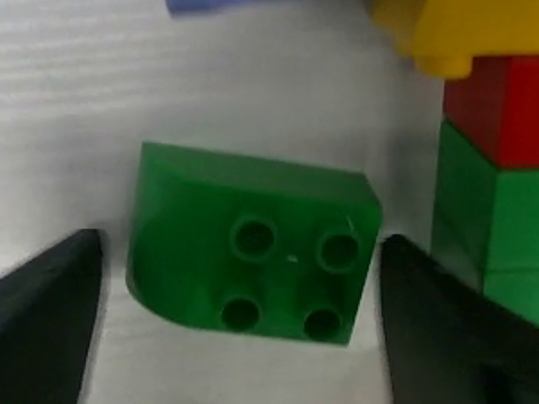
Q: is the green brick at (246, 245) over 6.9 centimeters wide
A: no
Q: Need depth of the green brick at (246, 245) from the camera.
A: roughly 13.1 centimeters
